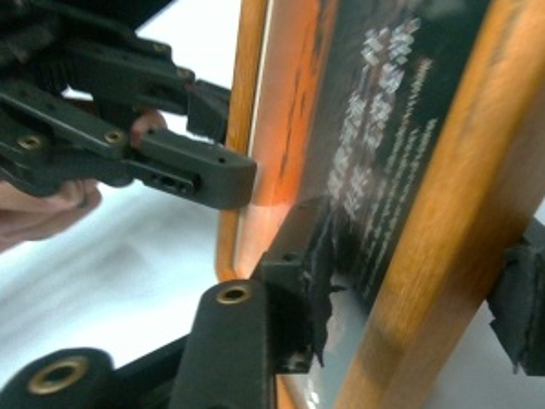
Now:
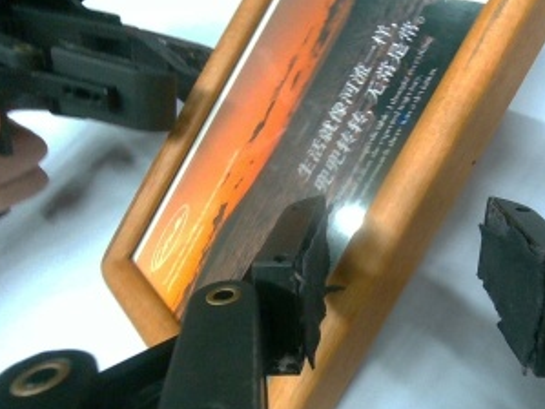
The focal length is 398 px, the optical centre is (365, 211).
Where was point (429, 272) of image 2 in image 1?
hidden
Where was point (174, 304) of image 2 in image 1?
hidden
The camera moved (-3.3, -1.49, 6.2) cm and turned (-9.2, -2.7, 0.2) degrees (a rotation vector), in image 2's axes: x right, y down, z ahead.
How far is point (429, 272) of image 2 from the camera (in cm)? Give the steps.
Same point in image 1: hidden, so can't triangulate
Depth ≈ 13.9 cm
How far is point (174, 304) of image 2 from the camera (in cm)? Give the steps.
Same point in image 1: hidden, so can't triangulate
Depth ≈ 14.2 cm
